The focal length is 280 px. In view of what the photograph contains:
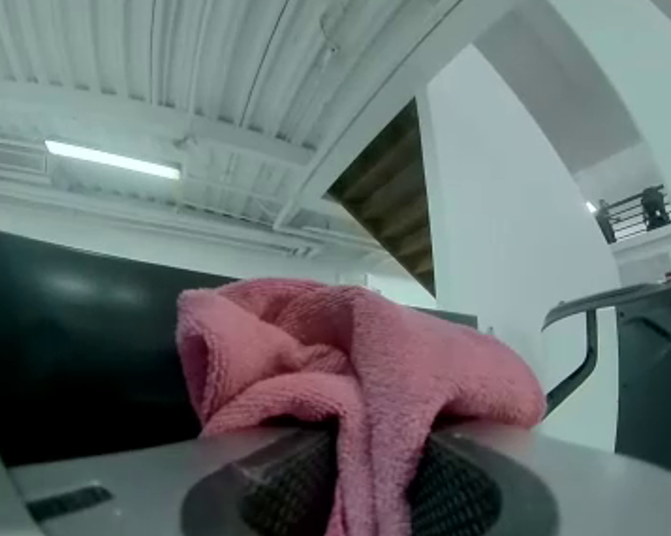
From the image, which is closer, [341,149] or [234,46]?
[234,46]

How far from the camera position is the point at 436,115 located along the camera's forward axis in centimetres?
139.9

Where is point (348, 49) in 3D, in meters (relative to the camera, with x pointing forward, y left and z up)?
(1.517, -0.051, 1.361)

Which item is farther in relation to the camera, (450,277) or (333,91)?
(333,91)

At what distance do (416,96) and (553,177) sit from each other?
1736 millimetres

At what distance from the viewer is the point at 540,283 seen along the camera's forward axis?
4.797 ft

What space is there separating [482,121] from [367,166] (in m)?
0.99

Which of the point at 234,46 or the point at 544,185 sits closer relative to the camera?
the point at 234,46

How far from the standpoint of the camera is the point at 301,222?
3.35m

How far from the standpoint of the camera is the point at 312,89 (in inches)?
72.01

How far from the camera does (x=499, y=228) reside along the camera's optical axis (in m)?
1.38

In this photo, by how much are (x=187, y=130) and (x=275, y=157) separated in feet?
2.37

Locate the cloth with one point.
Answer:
(346, 356)

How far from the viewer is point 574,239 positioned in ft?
6.69

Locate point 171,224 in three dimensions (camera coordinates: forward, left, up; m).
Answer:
(3.053, 1.876, 0.489)

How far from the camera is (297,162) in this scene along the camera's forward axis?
2.37 meters

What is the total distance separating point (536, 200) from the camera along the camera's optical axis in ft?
5.83

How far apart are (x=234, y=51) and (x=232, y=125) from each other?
677 millimetres
